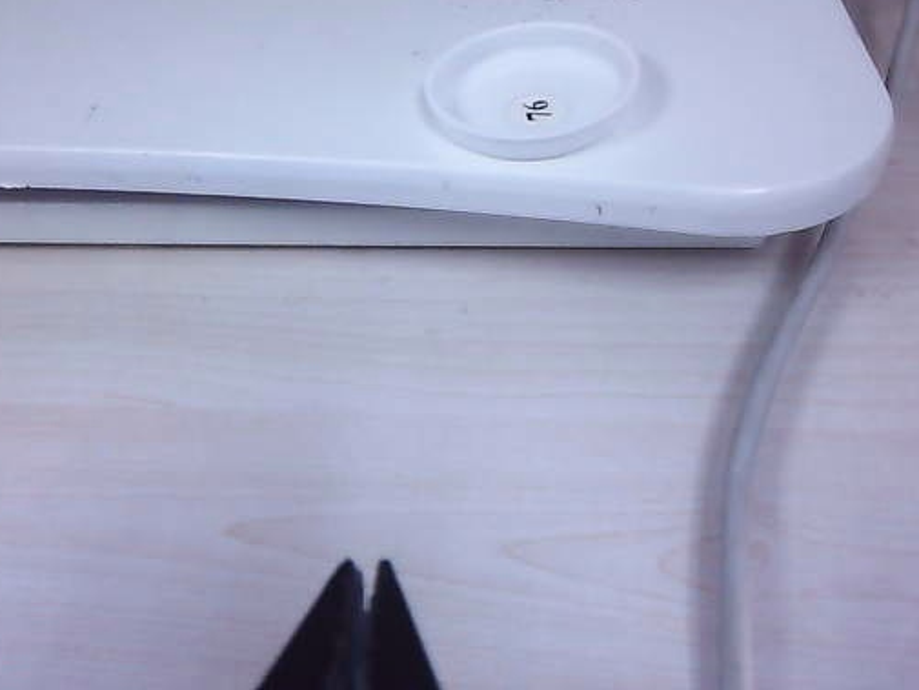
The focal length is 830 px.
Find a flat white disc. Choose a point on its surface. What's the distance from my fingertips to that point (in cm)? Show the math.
Where the fingertips would meet: at (371, 572), depth ≈ 9.6 cm
Flat white disc: at (530, 90), depth ≈ 26.9 cm
Forward = object depth - fingertip depth = 26.9 - 9.6 = 17.3 cm
Right of the fingertips ≈ 3.5 cm
Down from the fingertips ≈ -8.9 cm
Straight-line distance = √(forward² + right² + down²) = √(17.3² + 3.5² + (-8.9)²) = 19.8 cm
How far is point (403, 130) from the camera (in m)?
0.26
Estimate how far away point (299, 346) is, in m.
0.28
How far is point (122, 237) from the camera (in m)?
0.31
